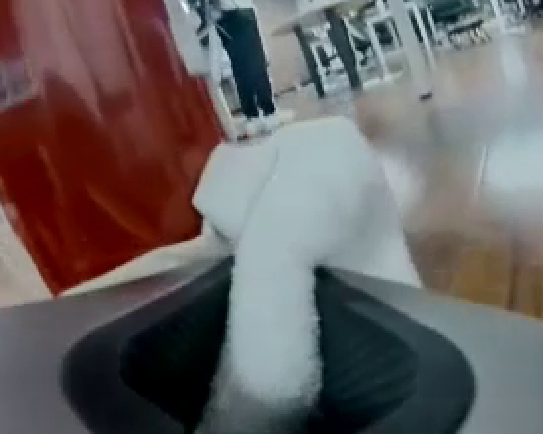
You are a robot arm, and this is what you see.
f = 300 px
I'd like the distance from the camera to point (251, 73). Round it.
169 cm.

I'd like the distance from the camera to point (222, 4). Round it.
144 cm.

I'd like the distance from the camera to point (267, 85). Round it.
176 cm.

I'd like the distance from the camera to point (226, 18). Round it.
149 cm.

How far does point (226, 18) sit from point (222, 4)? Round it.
9 cm.

